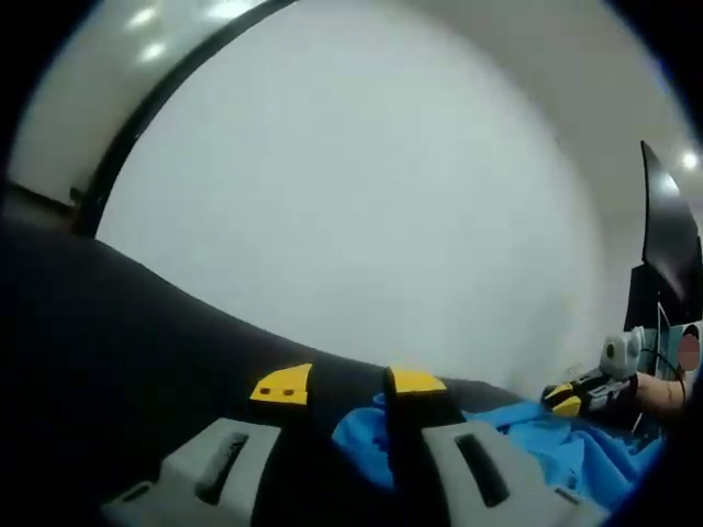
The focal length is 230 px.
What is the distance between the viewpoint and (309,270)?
463 mm

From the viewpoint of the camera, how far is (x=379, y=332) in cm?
50.8

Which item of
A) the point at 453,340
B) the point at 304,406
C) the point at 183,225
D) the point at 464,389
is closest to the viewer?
the point at 304,406

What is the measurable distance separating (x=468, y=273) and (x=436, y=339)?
200 millimetres

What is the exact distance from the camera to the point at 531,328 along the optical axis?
0.705 m

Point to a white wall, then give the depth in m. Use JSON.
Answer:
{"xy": [363, 187], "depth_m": 0.500}

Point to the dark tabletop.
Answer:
[132,362]

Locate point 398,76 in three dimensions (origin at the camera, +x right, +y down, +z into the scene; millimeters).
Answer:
(133, -591, 545)

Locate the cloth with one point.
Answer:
(560, 450)

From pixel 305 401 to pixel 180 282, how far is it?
0.457 m

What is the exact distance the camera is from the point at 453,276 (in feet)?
1.875

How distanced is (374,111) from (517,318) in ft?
2.684

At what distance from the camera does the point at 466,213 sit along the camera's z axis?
59.2 centimetres

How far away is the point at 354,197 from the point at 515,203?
2.019 feet

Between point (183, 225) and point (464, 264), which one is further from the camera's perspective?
point (464, 264)

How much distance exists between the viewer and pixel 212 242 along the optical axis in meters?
0.402

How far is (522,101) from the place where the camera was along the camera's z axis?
80.3 cm

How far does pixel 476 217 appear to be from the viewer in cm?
60.4

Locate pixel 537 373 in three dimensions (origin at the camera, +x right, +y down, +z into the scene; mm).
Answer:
(863, 522, 754)

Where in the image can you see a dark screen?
(672, 247)

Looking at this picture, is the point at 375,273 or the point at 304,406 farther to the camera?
the point at 375,273
